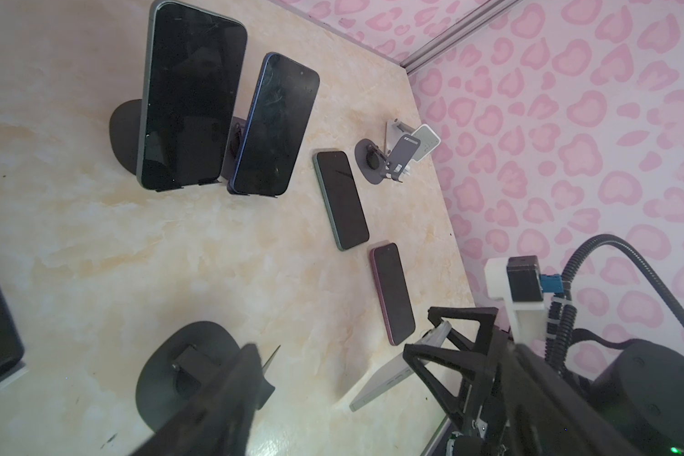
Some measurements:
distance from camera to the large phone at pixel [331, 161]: 48 cm
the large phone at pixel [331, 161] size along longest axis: 14 cm
